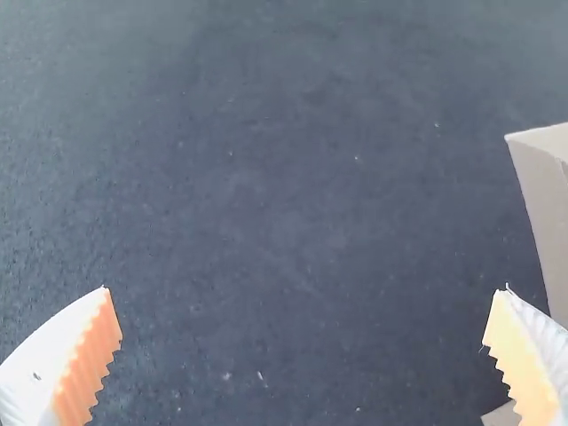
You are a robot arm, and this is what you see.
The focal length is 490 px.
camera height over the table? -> Around 28.8 centimeters.
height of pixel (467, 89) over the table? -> Around 0.0 centimeters.
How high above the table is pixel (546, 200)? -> Around 12.6 centimeters.
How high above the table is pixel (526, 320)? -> Around 18.6 centimeters.
